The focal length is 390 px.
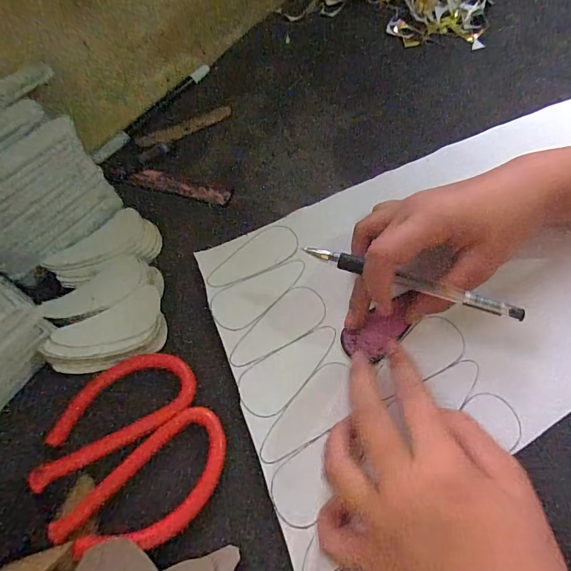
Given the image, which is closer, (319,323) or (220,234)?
(319,323)

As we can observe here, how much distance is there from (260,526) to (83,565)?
0.279 ft

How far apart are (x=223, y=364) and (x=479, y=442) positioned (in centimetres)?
15.2

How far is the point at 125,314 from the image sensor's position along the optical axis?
0.893 ft

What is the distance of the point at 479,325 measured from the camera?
0.820 ft

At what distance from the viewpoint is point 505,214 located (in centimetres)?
22.3

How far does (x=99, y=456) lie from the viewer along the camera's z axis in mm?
239

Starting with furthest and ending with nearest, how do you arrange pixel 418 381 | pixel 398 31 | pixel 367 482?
pixel 398 31 > pixel 418 381 > pixel 367 482

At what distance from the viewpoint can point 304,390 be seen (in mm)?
249

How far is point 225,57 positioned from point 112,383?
318mm

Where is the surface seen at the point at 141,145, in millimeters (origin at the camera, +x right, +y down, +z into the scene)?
(-126, -124, 343)

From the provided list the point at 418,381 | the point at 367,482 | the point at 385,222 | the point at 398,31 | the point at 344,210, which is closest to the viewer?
the point at 367,482

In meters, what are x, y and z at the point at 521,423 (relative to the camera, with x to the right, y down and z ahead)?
(0.139, 0.081, 0.227)

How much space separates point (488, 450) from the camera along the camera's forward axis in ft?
0.639

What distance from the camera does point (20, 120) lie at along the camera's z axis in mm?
251

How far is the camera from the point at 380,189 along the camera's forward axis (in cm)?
30.7

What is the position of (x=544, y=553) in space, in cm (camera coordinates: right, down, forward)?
(11.0, 11.2, 16.8)

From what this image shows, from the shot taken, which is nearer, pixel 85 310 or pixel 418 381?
pixel 418 381

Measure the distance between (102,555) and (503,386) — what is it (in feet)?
0.771

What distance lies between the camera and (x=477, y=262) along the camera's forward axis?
228 mm

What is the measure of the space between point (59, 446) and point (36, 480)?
17 millimetres

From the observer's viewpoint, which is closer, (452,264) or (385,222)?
(452,264)

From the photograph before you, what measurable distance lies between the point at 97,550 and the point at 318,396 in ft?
0.436
